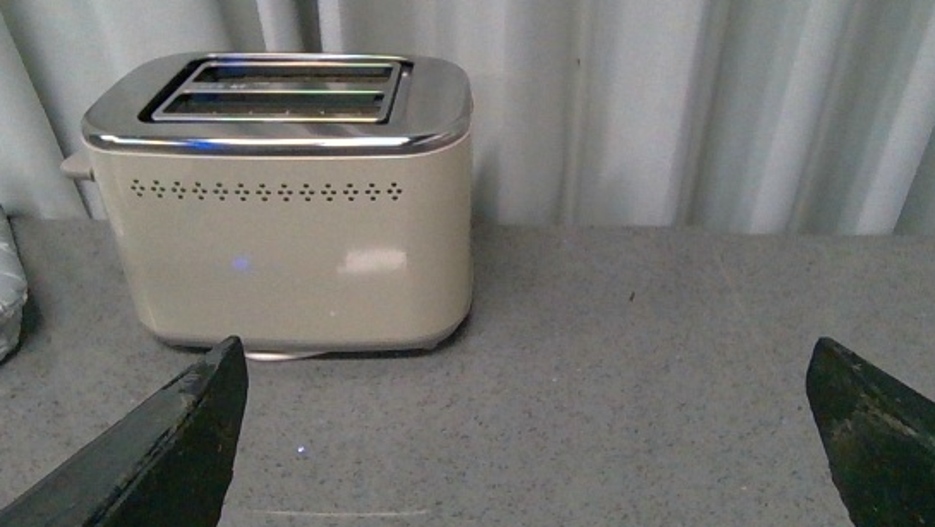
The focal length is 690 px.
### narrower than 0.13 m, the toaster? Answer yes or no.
No

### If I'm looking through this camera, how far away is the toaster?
0.418 m

